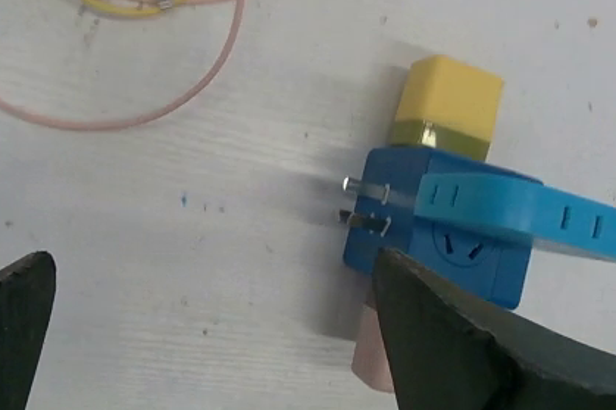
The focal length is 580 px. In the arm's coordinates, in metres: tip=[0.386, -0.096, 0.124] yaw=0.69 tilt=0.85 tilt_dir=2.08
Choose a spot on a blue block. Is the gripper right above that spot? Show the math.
Blue block: pixel (487, 266)
Spot straight below the gripper: (171, 214)
Offset right in the image ≈ 0.125 m
Offset up in the image ≈ -0.019 m
Image right, in the arm's axes = (cos(yaw), sin(yaw)) = (cos(0.69), sin(0.69)) = (0.771, 0.637)
Image up, in the arm's axes = (-sin(yaw), cos(yaw)) = (-0.637, 0.771)
Move = offset right × image right + offset up × image up = 0.125 × (0.771, 0.637) + (-0.019) × (-0.637, 0.771) = (0.108, 0.065) m
New position = tip + move = (0.386, -0.096) + (0.108, 0.065) = (0.494, -0.031) m
Distance to move = √(0.108² + 0.065²) = 0.126 m
Lined up (within 0.02 m)? 0.126 ≥ 0.02, so no
